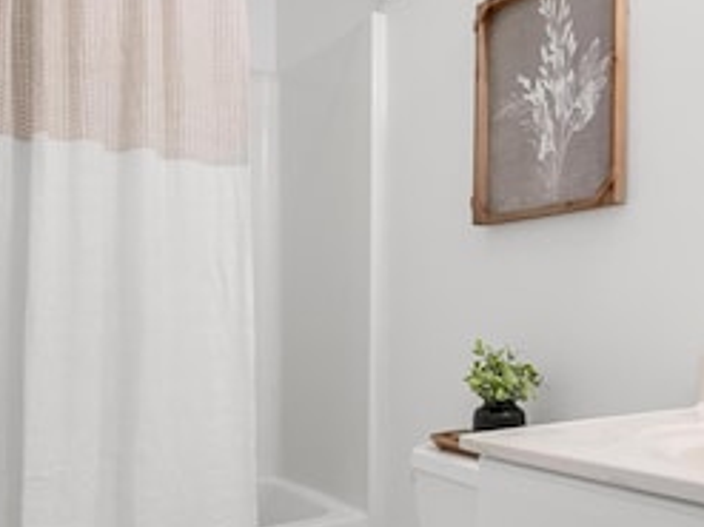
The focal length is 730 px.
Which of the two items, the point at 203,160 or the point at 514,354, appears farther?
the point at 203,160

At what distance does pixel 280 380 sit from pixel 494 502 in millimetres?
1845

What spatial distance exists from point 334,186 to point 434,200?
1.77 feet

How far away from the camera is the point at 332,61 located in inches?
94.5

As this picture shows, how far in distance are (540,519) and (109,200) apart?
1.30 metres

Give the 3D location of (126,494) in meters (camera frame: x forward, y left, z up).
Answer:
(1.73, 0.50, -0.54)

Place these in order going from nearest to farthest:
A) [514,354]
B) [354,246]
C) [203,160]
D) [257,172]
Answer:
[514,354]
[203,160]
[354,246]
[257,172]

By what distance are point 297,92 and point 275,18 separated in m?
0.36

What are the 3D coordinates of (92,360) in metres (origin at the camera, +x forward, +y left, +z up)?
(1.69, 0.55, -0.22)

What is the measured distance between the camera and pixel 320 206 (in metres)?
2.45

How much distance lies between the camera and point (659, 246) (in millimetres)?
1282

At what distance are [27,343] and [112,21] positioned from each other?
751mm

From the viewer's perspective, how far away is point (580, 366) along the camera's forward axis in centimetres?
143

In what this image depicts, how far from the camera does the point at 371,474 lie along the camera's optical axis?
206 centimetres

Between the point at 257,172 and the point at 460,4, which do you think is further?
the point at 257,172

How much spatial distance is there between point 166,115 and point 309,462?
121 cm

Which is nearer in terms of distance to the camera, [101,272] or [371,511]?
[101,272]

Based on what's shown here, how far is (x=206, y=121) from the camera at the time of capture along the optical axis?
1.88 m

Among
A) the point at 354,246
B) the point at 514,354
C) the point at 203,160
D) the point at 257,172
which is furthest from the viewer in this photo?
the point at 257,172

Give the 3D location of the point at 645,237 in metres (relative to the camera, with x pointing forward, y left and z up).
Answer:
(1.31, -0.56, 0.05)

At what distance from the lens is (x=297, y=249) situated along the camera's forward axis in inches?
102

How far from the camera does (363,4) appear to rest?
2.24 m

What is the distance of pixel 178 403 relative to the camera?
178cm
